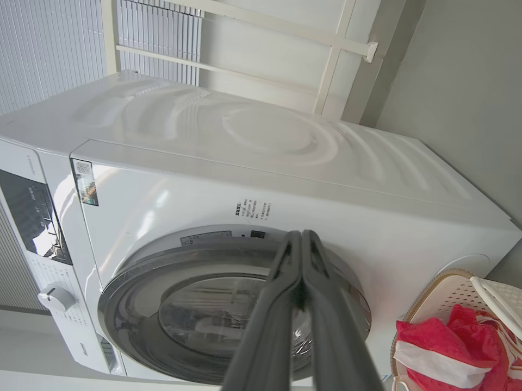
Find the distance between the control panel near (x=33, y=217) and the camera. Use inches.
14.4 in
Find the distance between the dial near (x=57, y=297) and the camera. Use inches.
17.3 in
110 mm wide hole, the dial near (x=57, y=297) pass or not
yes
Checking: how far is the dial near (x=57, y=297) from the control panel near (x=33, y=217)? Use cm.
16.6 cm
